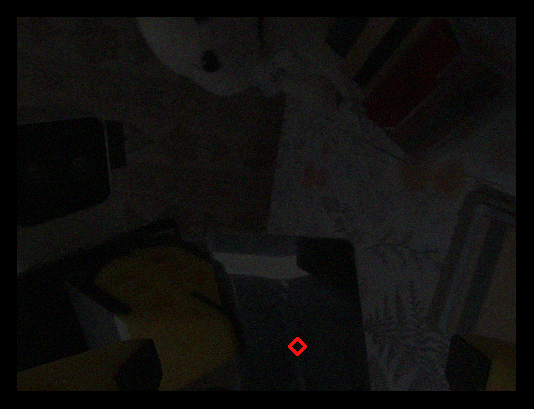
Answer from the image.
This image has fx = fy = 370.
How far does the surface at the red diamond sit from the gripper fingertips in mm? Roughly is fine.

21

